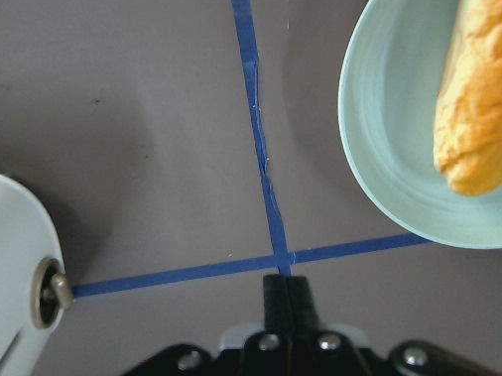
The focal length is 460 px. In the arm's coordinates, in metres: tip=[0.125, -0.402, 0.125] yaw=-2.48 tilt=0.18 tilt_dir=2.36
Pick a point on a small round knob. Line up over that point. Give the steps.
Small round knob: at (64, 290)
Spot straight below the gripper: (264, 169)
Offset right in the picture: about -0.115 m
Offset up in the picture: about -0.051 m
Picture right, in the arm's axes = (cos(yaw), sin(yaw)) = (cos(-2.48), sin(-2.48)) = (-0.789, -0.614)
Picture up, in the arm's axes = (-sin(yaw), cos(yaw)) = (0.614, -0.789)
Move = offset right * picture right + offset up * picture up = -0.115 * (-0.789, -0.614) + (-0.051) * (0.614, -0.789) = (0.059, 0.111) m
Goal = tip + move = (0.125, -0.402) + (0.059, 0.111) = (0.184, -0.291) m
Distance to move = sqrt(0.059^2 + 0.111^2) = 0.126 m
Lined up before the move (within 0.02 m)? 0.126 >= 0.02, so no
